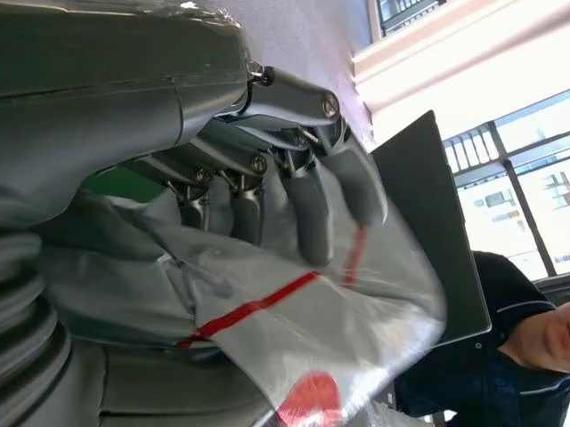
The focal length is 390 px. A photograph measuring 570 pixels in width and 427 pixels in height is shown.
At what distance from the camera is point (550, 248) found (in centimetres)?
301.3

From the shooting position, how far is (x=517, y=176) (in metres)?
3.21

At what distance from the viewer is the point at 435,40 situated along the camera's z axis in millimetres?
3000

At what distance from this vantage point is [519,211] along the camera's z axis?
3.16 m

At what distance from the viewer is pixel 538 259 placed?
3.05m

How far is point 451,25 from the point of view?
9.642ft

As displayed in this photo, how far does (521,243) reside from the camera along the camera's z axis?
10.218ft

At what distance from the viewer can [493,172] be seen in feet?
10.86
